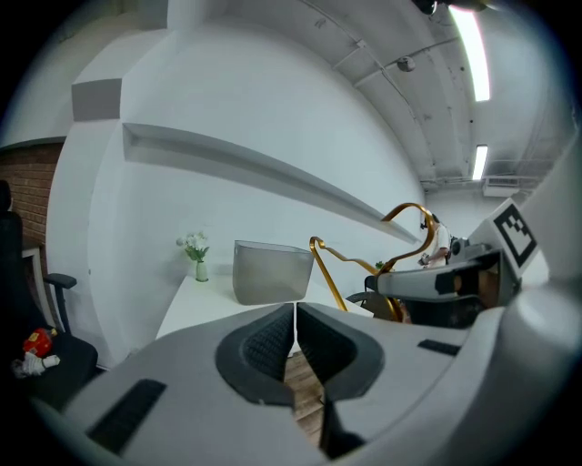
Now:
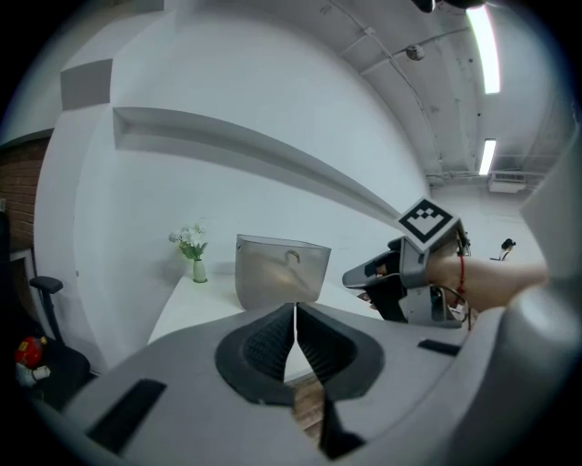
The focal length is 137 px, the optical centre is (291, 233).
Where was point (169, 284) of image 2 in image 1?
[174, 282]
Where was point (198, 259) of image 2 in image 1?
[201, 261]
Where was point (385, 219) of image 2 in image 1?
[378, 226]
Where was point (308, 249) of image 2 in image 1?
[297, 254]
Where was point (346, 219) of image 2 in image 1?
[337, 226]
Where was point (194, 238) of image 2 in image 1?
[198, 243]
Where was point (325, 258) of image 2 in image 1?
[310, 262]
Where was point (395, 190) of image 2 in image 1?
[386, 198]
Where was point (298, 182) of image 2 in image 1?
[292, 193]
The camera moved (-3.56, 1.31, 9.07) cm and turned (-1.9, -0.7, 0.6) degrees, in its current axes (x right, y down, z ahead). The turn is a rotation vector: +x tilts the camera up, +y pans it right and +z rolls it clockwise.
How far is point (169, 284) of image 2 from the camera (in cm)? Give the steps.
In image 1: (174, 282)
Lens distortion: too large to triangulate
Depth ≈ 53.4 cm
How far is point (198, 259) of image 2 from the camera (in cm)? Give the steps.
In image 1: (201, 261)
Lens distortion: too large to triangulate
Depth ≈ 51.9 cm
